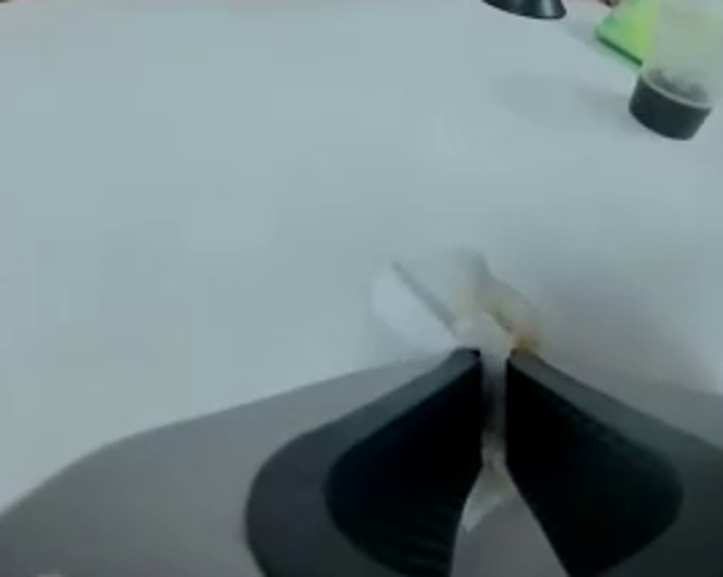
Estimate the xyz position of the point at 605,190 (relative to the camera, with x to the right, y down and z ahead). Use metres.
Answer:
(0.118, -0.043, 0.171)

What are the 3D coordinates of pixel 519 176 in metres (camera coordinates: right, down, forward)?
(0.073, -0.051, 0.177)

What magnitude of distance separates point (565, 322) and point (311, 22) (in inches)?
10.92

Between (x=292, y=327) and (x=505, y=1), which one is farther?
(x=505, y=1)

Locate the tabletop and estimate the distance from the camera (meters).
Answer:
[168,195], 0.173 meters

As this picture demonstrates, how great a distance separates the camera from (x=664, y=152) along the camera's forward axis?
7.29 inches

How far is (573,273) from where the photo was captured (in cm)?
14.7

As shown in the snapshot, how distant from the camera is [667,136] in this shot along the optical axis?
0.192 meters

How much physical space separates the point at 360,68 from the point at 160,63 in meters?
0.131

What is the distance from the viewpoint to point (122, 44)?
25.2cm

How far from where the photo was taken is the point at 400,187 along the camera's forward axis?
0.573 feet

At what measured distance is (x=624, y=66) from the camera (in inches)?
9.73

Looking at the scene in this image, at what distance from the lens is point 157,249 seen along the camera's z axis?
0.519 feet

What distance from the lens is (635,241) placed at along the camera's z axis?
15.3 centimetres

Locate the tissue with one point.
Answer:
(468, 308)

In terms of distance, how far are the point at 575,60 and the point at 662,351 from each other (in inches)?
9.64

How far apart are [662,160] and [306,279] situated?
0.201 metres

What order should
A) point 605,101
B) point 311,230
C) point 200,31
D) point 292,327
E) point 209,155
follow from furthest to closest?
point 200,31 → point 605,101 → point 209,155 → point 311,230 → point 292,327

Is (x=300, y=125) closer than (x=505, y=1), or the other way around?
(x=300, y=125)
